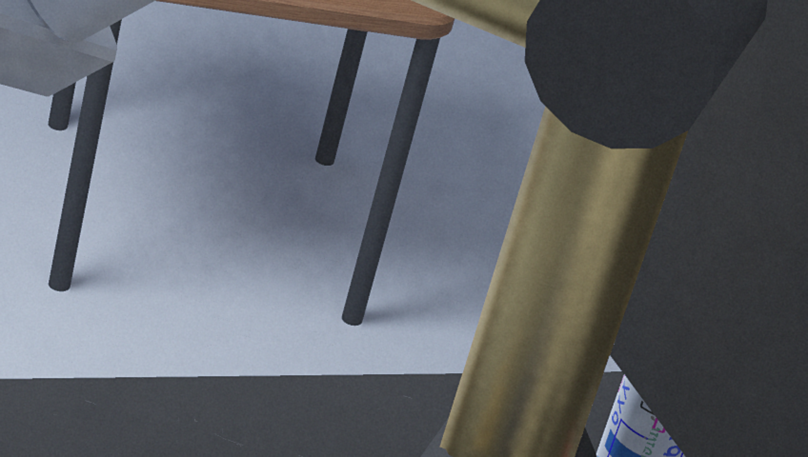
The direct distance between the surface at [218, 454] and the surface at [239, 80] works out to 7 feet.
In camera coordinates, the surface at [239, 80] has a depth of 12 feet.
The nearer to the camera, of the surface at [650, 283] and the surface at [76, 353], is the surface at [650, 283].
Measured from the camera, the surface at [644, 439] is 5 feet away.
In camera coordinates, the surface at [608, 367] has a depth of 11 feet.
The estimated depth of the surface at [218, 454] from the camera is 5 feet.
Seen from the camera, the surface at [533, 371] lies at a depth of 4 feet.
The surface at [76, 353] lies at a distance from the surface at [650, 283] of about 5 feet.
